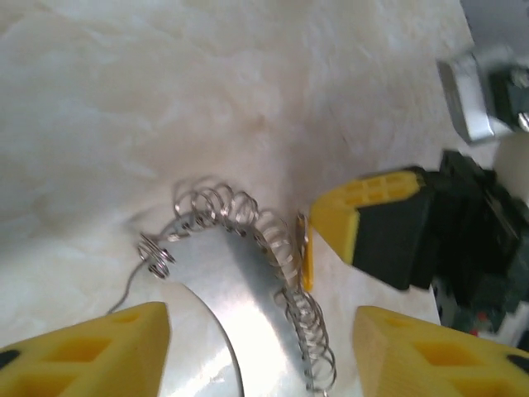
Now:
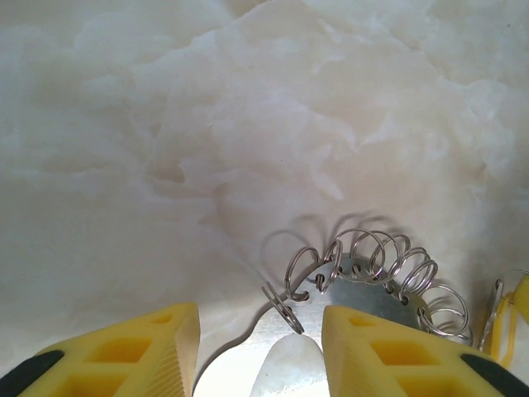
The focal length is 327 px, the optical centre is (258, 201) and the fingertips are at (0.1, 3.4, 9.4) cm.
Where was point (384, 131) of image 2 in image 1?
[174, 111]
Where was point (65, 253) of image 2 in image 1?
out of view
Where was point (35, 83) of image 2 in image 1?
out of view
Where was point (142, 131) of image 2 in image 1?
out of view
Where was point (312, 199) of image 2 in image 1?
[129, 184]
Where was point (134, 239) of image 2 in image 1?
out of view
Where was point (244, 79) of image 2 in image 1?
[26, 99]
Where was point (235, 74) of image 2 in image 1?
[14, 96]
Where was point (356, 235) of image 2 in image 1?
[192, 196]
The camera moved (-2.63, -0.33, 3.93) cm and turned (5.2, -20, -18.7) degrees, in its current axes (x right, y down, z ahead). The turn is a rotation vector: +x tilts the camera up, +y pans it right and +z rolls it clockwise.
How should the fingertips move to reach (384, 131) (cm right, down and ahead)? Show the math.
Match in image 1: (174, 111)
Lens distortion: small
Corrected for the turn = (174, 111) rotated by (-5.2, 20, 18.7) degrees = (316, 140)
Parallax in x = 316 - 384 = -68 px
Pixels from centre = 316 - 258 = 58 px
Depth = (focal length · move right - pixels from centre · move ahead) / parallax = (327 · (-2.63) - 58 · 3.93) / (-68) = (-860.01 - 227.94) / (-68) = -1087.95 / (-68) = 16.0 cm
Right of the camera = (x - centre x) · depth / focal length = (384 - 258) · 16.0 / 327 = 6.2 cm
Down from the camera = (y - centre y) · depth / focal length = (131 - 201) · 16.0 / 327 = -3.4 cm
From the fingertips = (right, down, depth) - fingertips = (6.2, -3.4, 16.0) - (0.1, 3.4, 9.4) = (6.1, -6.8, 6.6) cm
If I closed now, would that point be between the fingertips? no
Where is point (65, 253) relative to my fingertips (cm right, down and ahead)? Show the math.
Match in image 1: out of view, so can't triangulate
Depth by eye ≈ 11.7 cm
Right of the camera = (x - centre x) · depth / focal length = (65 - 258) · 11.7 / 327 = -6.9 cm
Down from the camera = (y - centre y) · depth / focal length = (253 - 201) · 11.7 / 327 = 1.9 cm
From the fingertips = (right, down, depth) - fingertips = (-6.9, 1.9, 11.7) - (0.1, 3.4, 9.4) = (-7.0, -1.5, 2.3) cm
If I closed now, would that point be between the fingertips? no
